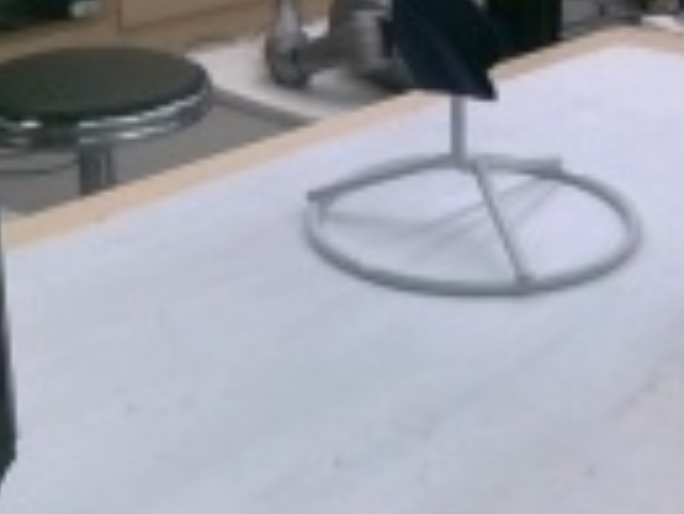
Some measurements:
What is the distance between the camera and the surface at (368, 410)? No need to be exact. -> 0.36 metres, roughly.
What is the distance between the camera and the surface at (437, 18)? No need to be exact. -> 0.38 metres, roughly.
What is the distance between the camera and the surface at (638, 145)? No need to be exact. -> 0.57 metres, roughly.
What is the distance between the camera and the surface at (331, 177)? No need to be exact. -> 0.53 metres, roughly.
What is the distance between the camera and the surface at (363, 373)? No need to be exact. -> 0.37 metres, roughly.
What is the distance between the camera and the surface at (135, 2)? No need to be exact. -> 3.02 metres, roughly.
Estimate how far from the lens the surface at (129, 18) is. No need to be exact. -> The surface at (129, 18) sits about 3.03 metres away.
